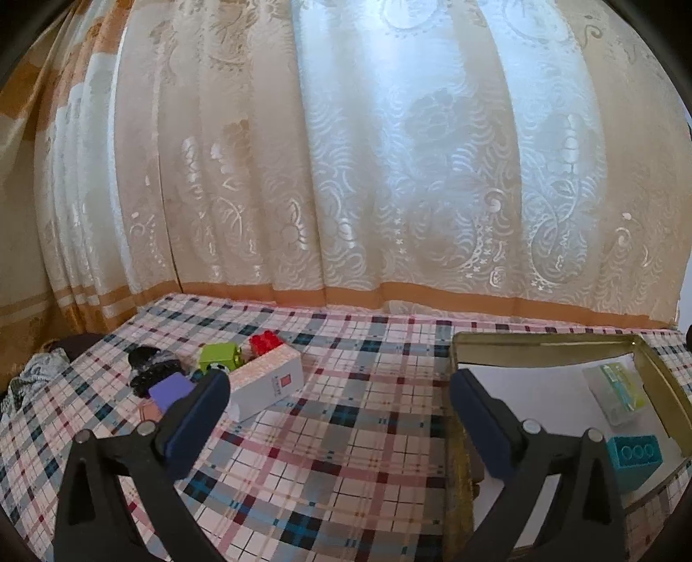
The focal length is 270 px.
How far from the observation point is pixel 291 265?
0.380 m

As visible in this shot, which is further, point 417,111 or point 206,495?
point 417,111

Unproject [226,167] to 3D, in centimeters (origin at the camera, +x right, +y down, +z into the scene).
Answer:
(-17.0, -19.5, 34.2)

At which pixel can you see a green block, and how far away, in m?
[219,357], 0.246 m

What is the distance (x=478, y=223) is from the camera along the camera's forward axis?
0.935ft

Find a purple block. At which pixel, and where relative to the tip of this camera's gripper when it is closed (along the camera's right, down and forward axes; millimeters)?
(170, 389), offset (-149, 48, 59)

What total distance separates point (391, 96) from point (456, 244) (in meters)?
0.218

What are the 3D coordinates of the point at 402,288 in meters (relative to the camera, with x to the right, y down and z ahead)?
(0.092, -0.010, 0.376)

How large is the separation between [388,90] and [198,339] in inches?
16.86

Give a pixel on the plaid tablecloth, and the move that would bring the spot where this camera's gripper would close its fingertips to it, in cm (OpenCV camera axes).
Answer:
(346, 432), offset (0.7, 7.7, 6.4)

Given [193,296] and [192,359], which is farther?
[193,296]

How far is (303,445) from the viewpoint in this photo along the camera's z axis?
183 millimetres

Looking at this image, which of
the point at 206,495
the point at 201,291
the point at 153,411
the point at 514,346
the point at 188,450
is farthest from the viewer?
the point at 201,291

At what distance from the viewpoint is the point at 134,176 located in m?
0.357

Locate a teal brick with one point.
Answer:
[636, 458]

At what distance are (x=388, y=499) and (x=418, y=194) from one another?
327 millimetres

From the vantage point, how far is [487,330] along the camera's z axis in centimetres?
30.5

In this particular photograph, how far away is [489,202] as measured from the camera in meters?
0.264

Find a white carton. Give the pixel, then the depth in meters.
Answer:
[266, 387], 0.213 meters

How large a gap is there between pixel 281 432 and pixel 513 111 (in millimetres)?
417

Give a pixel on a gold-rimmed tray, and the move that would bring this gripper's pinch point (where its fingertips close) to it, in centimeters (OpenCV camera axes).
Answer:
[541,342], offset (21.0, 1.3, 8.1)

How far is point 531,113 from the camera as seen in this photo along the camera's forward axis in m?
0.202

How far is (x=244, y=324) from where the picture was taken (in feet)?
1.193
